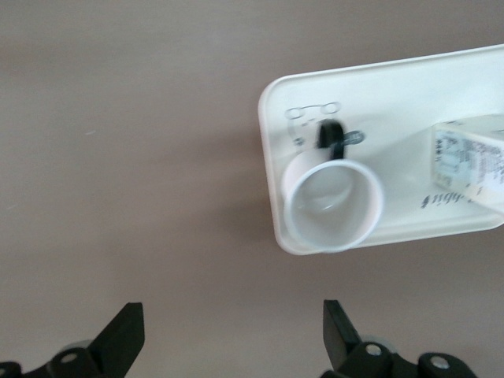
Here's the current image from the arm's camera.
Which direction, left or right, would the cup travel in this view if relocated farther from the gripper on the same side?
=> right
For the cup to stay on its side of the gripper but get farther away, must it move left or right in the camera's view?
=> right
